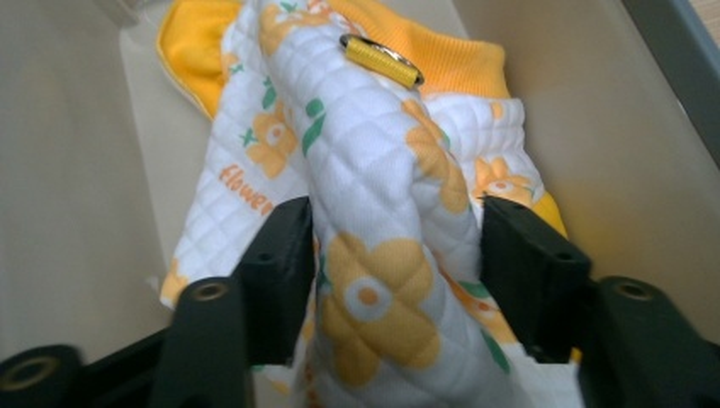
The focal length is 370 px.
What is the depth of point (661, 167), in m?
0.111
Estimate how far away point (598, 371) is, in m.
0.061
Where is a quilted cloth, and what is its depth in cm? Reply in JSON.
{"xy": [396, 153], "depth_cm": 7.4}
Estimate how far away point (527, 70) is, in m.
0.156
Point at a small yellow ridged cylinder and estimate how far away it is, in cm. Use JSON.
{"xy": [364, 55], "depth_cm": 9.5}
